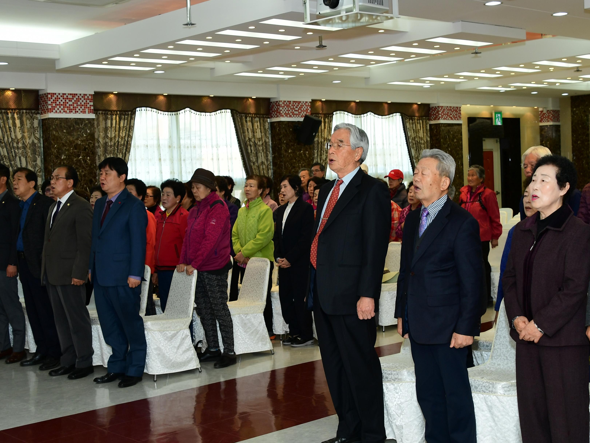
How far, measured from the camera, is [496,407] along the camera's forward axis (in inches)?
145

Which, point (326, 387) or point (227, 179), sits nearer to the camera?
point (326, 387)

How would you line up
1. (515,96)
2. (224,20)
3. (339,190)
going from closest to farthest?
(339,190) < (224,20) < (515,96)

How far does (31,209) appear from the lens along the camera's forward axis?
665 centimetres

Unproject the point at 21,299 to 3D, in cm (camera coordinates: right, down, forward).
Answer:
(-293, 84, 738)

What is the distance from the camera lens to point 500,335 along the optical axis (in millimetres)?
4132

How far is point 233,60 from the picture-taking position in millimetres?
11680

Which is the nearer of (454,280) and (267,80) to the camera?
(454,280)

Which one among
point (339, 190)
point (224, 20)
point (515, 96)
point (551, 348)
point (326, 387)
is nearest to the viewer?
point (551, 348)

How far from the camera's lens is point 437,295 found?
353 cm

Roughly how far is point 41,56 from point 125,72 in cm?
180

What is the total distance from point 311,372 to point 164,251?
198 centimetres

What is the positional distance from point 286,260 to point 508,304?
361 cm

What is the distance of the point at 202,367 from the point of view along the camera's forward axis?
20.8ft

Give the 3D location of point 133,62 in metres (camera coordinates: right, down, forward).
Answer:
(-2.49, -2.44, 10.57)

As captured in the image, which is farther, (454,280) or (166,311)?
(166,311)

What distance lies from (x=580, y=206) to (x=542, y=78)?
37.0 feet

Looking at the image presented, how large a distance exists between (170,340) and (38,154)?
24.4 feet

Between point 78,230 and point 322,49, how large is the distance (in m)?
5.66

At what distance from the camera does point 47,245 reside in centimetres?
614

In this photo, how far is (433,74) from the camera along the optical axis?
13465mm

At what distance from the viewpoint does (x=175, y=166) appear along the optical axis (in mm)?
13924

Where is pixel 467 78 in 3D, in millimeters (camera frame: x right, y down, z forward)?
(3632, -3010, 14397)
